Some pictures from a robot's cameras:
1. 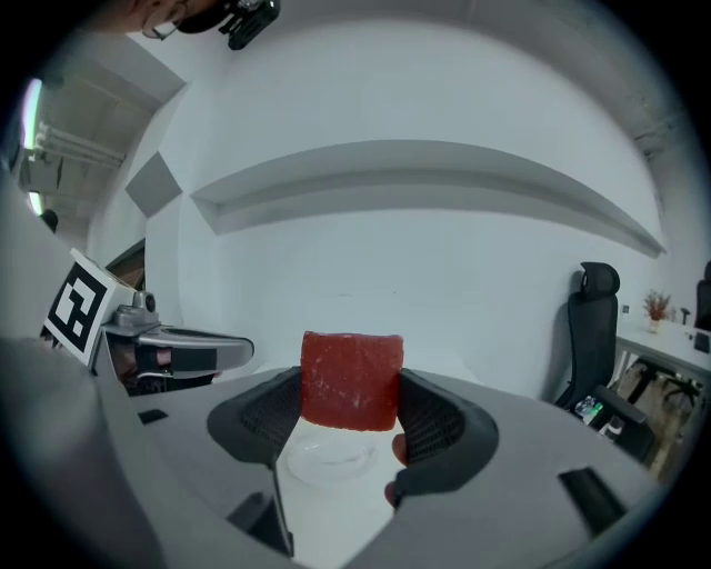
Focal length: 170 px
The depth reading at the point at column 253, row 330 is 61.8 cm.
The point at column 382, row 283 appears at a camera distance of 54.5 cm.
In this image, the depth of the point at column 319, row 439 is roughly 27.6 cm.
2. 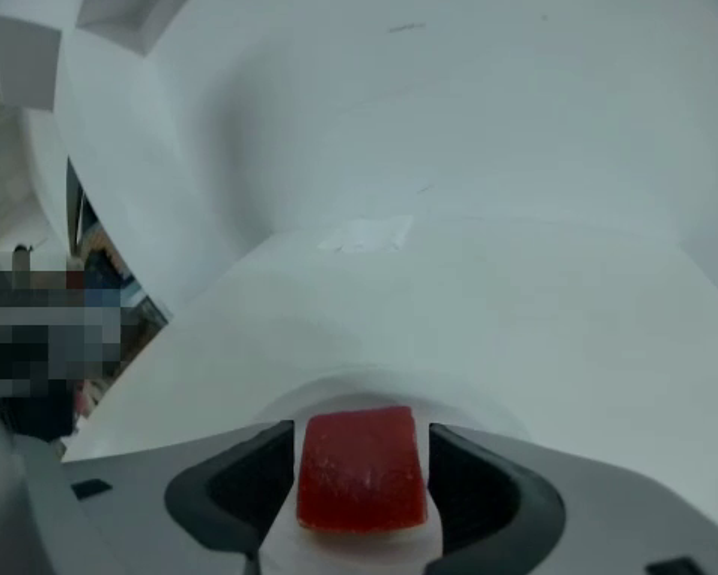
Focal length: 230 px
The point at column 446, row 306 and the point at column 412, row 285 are 4.6 cm apart.
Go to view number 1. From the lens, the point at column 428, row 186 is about 50.4 cm away.
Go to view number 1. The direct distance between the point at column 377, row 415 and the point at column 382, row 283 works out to 47.7 cm.
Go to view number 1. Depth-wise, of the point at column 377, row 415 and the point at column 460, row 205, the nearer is the point at column 377, row 415.
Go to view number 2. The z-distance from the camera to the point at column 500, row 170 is 27.0 cm.
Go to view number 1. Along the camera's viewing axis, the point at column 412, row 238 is 52.4 cm out.
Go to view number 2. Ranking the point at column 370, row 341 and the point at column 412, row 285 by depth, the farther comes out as the point at column 412, row 285.
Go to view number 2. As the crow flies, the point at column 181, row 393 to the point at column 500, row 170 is 47.6 cm.
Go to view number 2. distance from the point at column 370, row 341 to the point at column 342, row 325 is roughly 3.6 cm
